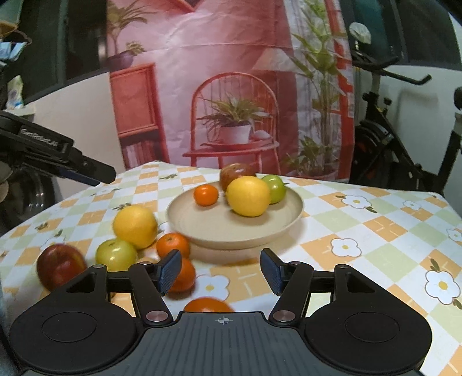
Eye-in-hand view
Q: Were both items moved onto the same ray from the camera without changing their distances, which would be the occluder, the green fruit at <275, 183> or the green apple at <116, 253>?
A: the green apple
Q: Does the red apple at <60, 263> fall short of being as close to the camera as the yellow lemon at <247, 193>?
A: no
Q: Stitching this image onto the left end of a panorama, would the red apple at <60, 263> sit nearer the stitch line than the far edge?
A: no
Q: For an observer opposite the camera and looking at it, does the yellow lemon appear to the right of the green apple at <116, 253>?
A: no
Q: Suppose the yellow lemon gets carried past the green apple at <116, 253> to its far side. Would it go left or right across the image?
A: left
Q: Rotate this picture by 180°. Which side is the red apple at <60, 263> on relative to the green fruit at <275, 183>, left or right?
A: right
